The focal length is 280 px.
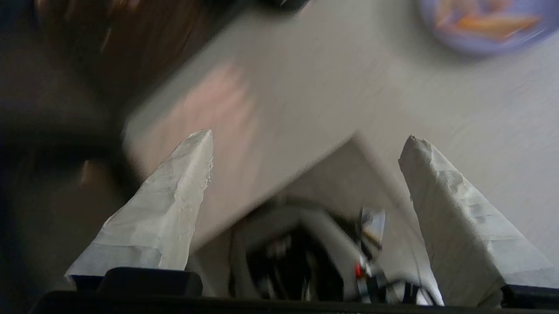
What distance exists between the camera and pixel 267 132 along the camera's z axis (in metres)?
0.467

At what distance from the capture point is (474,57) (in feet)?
1.314

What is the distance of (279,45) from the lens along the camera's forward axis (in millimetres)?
456

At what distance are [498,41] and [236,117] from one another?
400 mm

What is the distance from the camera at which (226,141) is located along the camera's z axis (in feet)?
1.579

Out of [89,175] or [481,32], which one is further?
[89,175]

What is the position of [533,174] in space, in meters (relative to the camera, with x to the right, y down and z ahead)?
(0.351, 0.023, 0.386)

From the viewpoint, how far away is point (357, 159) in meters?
0.442

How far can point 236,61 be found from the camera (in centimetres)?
47.1

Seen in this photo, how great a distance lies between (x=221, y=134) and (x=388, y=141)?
0.272 metres

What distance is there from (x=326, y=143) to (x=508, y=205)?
270 mm

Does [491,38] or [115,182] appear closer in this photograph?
[491,38]

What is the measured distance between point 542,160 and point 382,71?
250 mm

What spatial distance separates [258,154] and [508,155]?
367mm

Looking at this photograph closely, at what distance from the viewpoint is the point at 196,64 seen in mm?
485

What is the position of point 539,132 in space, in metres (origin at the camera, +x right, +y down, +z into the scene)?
(0.356, -0.036, 0.384)

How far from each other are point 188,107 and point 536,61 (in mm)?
526

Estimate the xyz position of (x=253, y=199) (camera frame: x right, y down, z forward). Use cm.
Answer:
(-4.8, 7.1, 47.8)

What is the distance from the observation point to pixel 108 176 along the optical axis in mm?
531

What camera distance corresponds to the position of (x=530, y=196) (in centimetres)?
38.7
